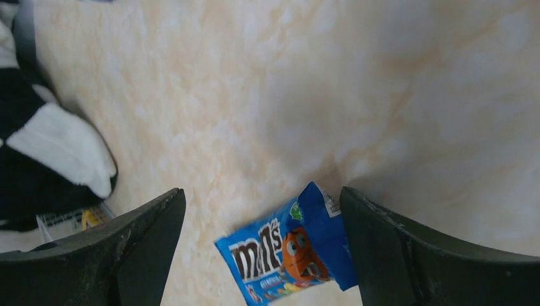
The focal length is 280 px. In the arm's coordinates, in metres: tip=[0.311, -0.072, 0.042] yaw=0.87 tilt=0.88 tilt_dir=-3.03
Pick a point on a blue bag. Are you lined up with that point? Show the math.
Blue bag: pixel (280, 261)
Where the gripper would land, going straight down: (296, 176)
Offset right in the image ≈ 0.004 m
Offset up in the image ≈ -0.049 m
Image right, in the arm's axes = (cos(yaw), sin(yaw)) = (cos(0.87), sin(0.87)) = (0.645, 0.764)
Image up, in the arm's axes = (-sin(yaw), cos(yaw)) = (-0.764, 0.645)
Move = offset right × image right + offset up × image up = 0.004 × (0.645, 0.764) + (-0.049) × (-0.764, 0.645) = (0.040, -0.029) m
New position = tip + move = (0.311, -0.072) + (0.040, -0.029) = (0.351, -0.101) m
Distance to move = √(0.040² + (-0.029)²) = 0.049 m
Lined up (within 0.02 m)? 0.049 ≥ 0.02, so no
